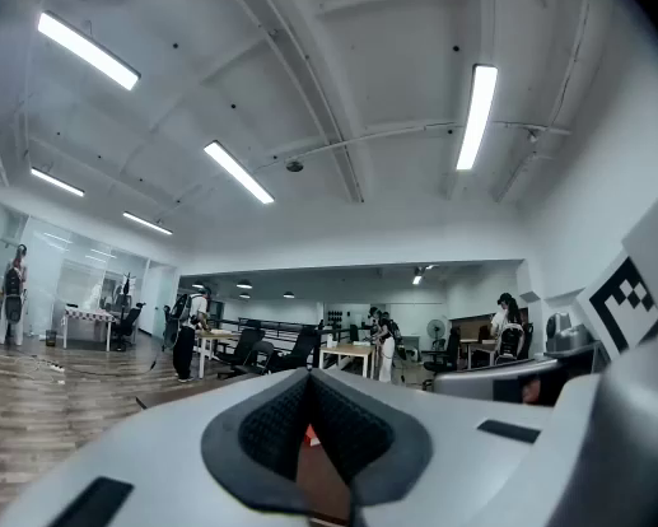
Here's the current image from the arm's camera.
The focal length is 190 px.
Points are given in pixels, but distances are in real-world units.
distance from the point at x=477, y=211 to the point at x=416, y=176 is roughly 1.16 m
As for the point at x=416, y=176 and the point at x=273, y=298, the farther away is the point at x=273, y=298.
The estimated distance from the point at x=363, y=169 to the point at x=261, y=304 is 4.46 m.
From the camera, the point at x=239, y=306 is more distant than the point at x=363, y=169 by 2.75 m.
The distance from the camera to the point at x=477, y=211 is 2.78 m.
